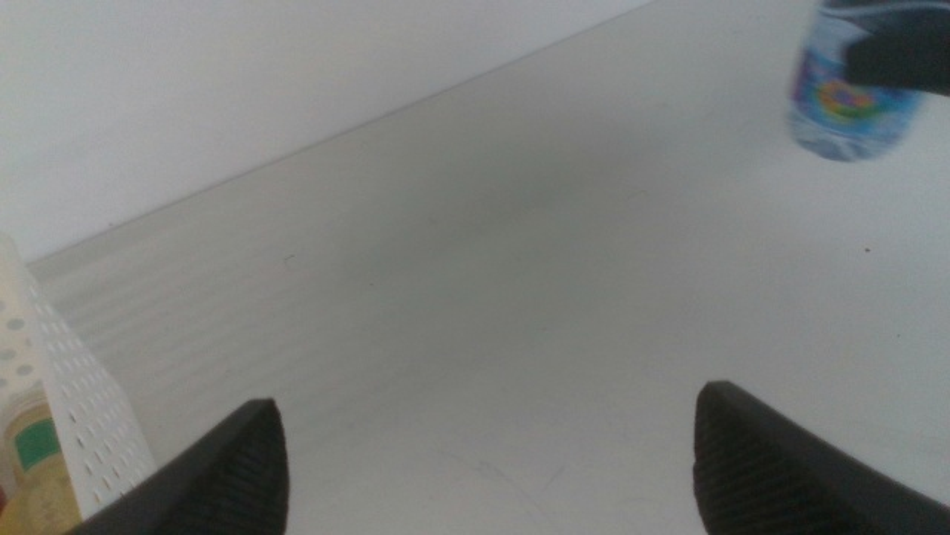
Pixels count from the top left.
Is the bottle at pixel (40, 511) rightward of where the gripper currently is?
nope
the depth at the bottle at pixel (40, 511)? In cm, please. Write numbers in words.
thirty-three centimetres
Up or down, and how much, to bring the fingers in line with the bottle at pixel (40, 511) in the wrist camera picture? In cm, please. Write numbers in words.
sixteen centimetres down
